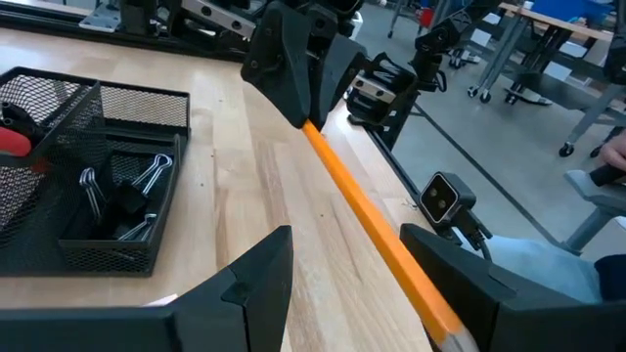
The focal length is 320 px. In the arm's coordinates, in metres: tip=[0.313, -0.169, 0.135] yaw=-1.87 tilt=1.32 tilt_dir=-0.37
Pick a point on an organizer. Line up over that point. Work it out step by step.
Organizer: at (113, 123)
Going straight down, the gripper lands at: (344, 234)
Offset right in the image ~ -0.209 m
Offset up in the image ~ 0.245 m
Image right, in the arm's axes = (cos(yaw), sin(yaw)) = (cos(-1.87), sin(-1.87)) = (-0.295, -0.956)
Image up, in the arm's axes = (-sin(yaw), cos(yaw)) = (0.956, -0.295)
Move = offset right * image right + offset up * image up = -0.209 * (-0.295, -0.956) + 0.245 * (0.956, -0.295) = (0.296, 0.128) m
Goal = tip + move = (0.313, -0.169) + (0.296, 0.128) = (0.609, -0.041) m
Length of the move = sqrt(0.296**2 + 0.128**2) = 0.322 m
Lined up before the move (within 0.02 m)? 0.322 >= 0.02, so no
